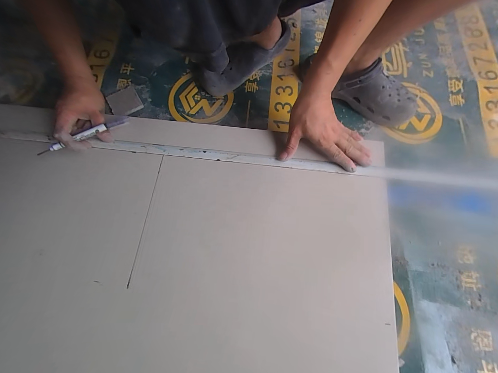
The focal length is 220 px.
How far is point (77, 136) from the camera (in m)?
0.404
